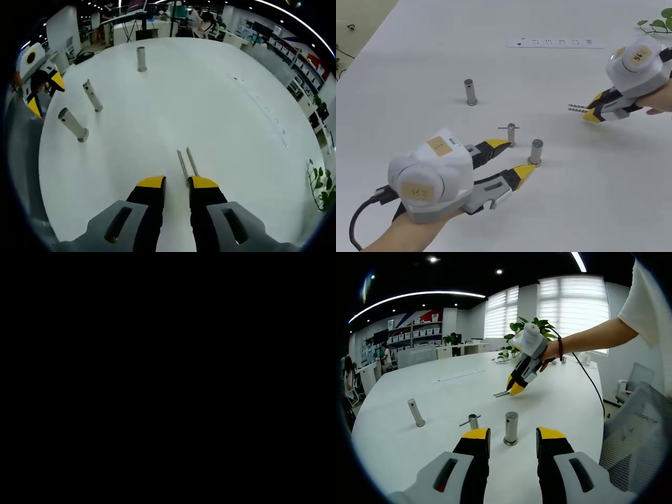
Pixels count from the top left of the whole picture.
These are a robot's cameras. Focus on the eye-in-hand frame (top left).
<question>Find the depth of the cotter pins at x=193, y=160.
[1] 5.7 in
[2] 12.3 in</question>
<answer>1</answer>
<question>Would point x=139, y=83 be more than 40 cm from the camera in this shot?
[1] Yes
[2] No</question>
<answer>2</answer>
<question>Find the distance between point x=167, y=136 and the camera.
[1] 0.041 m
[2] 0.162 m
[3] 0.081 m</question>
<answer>2</answer>
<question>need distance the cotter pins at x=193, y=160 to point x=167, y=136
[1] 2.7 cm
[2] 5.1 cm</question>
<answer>2</answer>
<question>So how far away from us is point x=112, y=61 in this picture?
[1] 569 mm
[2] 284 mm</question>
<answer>2</answer>
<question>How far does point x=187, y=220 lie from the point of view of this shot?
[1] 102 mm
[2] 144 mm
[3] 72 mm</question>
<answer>1</answer>
